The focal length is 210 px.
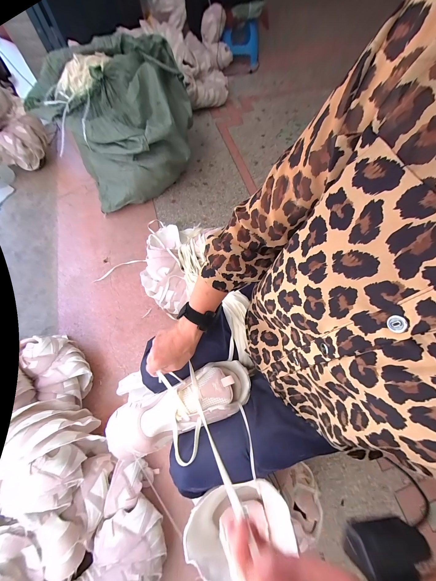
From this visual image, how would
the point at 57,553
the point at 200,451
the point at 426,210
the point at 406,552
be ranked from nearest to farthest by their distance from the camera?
the point at 426,210 < the point at 406,552 < the point at 200,451 < the point at 57,553

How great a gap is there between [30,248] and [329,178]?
139.7 cm

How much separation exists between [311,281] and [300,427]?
0.297 meters

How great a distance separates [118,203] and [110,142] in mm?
263

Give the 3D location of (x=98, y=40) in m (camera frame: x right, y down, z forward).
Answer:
(-0.482, -1.005, 0.833)

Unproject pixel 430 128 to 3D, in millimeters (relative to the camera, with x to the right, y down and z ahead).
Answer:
(123, -94, 120)

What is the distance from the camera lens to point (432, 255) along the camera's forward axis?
0.418ft

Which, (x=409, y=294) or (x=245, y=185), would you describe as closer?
(x=409, y=294)

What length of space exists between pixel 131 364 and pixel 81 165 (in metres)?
1.113

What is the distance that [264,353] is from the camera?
1.151 feet

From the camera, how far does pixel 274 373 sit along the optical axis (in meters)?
0.339

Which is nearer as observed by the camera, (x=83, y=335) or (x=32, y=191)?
(x=83, y=335)

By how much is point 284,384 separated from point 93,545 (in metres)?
0.759

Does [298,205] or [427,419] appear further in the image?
[298,205]

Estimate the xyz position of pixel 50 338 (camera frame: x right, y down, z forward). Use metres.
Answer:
(-0.569, 0.164, 0.705)

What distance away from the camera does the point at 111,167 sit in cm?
94.9

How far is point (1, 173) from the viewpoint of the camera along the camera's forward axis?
1.153 metres

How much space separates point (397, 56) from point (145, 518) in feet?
3.085

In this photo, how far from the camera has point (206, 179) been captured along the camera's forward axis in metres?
1.242

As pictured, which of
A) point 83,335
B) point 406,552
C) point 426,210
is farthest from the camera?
point 83,335

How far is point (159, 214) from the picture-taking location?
112.7 centimetres

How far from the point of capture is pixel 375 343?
0.161m

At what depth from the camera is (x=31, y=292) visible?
3.181ft
